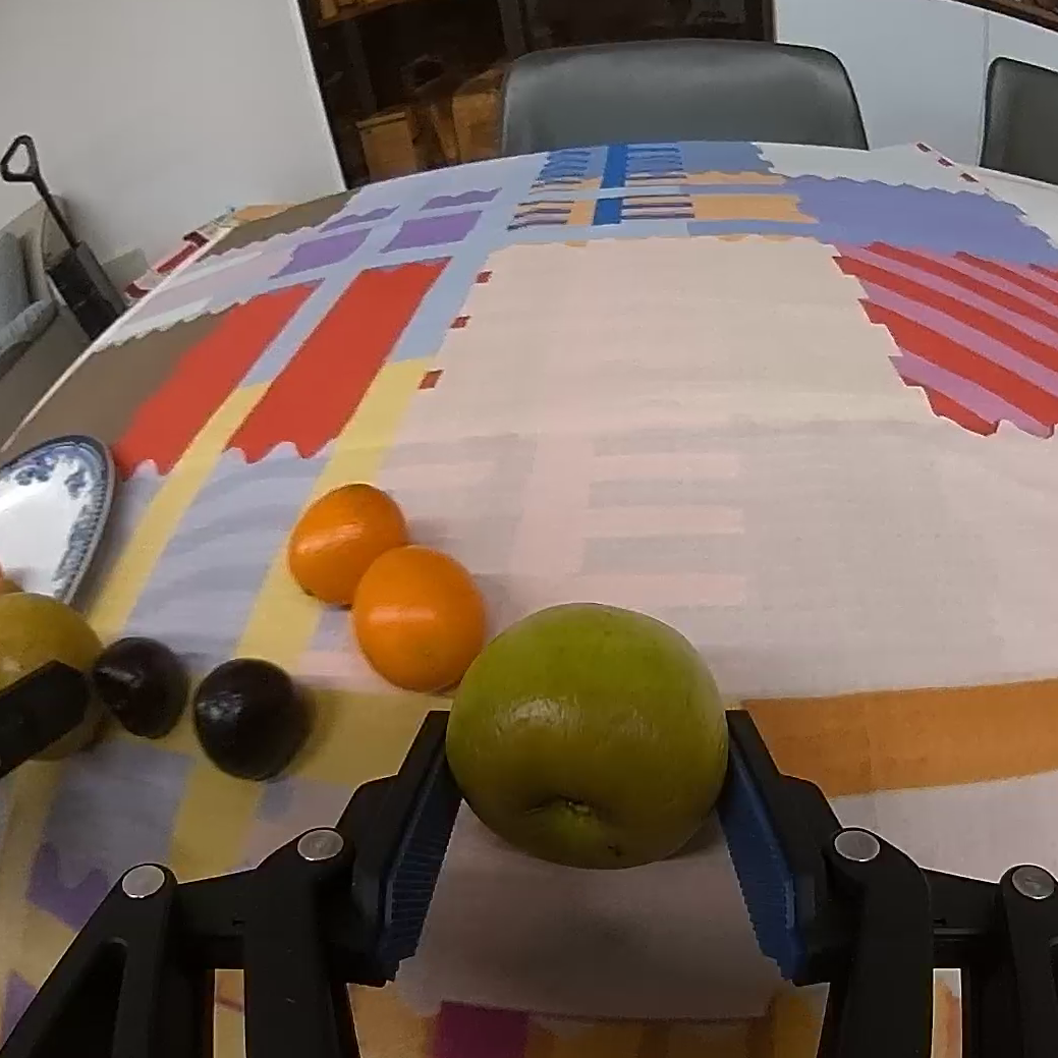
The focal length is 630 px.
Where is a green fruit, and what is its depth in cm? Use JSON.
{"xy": [589, 732], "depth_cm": 8.8}
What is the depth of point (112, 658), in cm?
13.4
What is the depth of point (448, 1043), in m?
0.094
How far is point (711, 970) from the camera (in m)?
0.100
